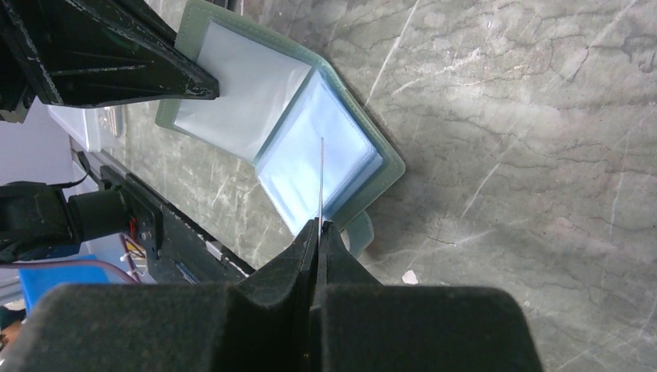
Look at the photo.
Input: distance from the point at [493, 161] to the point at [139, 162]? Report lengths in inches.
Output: About 17.2 in
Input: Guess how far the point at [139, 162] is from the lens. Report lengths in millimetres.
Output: About 438 mm
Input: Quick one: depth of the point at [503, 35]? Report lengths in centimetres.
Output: About 13.8 cm
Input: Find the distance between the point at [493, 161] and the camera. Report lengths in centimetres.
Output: About 14.9 cm
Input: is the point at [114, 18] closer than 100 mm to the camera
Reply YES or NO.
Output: NO
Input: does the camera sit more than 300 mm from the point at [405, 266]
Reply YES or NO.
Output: NO
